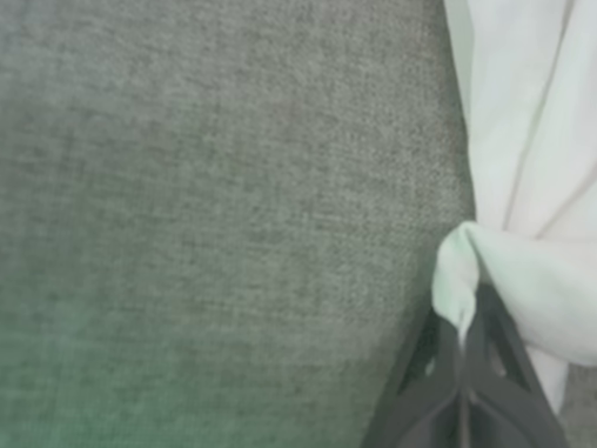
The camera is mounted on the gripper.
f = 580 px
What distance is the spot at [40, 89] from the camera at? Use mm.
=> The spot at [40, 89] is at a depth of 91 millimetres.
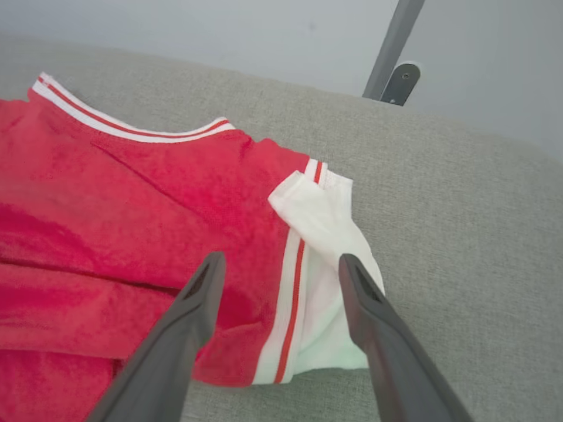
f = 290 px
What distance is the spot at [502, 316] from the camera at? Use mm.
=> The spot at [502, 316] is at a depth of 204 millimetres.
